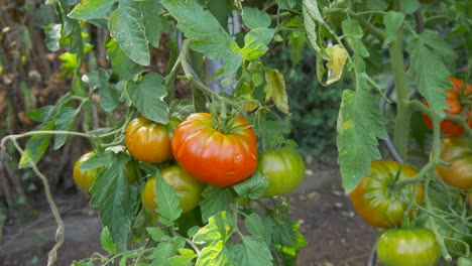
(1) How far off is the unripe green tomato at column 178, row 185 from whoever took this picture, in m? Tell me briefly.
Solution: The camera is 0.851 m from the unripe green tomato at column 178, row 185.
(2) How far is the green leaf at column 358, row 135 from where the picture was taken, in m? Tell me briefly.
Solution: That's 0.813 m.
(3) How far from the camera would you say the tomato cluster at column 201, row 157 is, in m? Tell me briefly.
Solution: Close to 0.810 m.
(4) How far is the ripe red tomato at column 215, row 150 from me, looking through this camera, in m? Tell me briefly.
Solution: About 0.810 m.
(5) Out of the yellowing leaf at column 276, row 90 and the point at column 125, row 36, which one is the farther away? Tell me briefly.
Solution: the yellowing leaf at column 276, row 90
